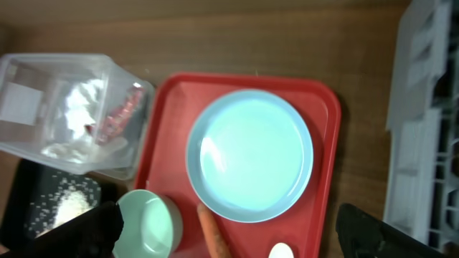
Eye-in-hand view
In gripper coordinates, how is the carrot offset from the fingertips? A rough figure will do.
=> Left 1 cm, down 21 cm, forward 15 cm.
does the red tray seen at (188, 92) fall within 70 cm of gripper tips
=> Yes.
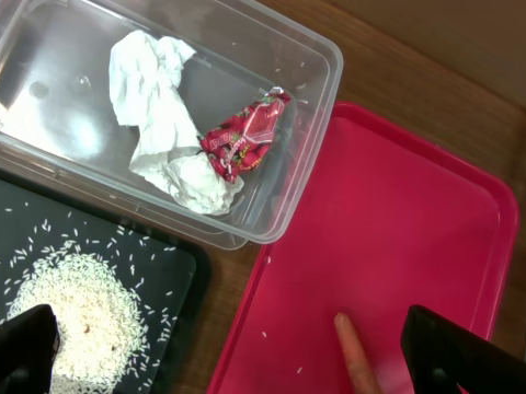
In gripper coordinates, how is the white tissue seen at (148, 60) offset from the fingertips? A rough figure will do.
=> Left 8 cm, up 4 cm, forward 29 cm.
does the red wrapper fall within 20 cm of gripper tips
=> No.
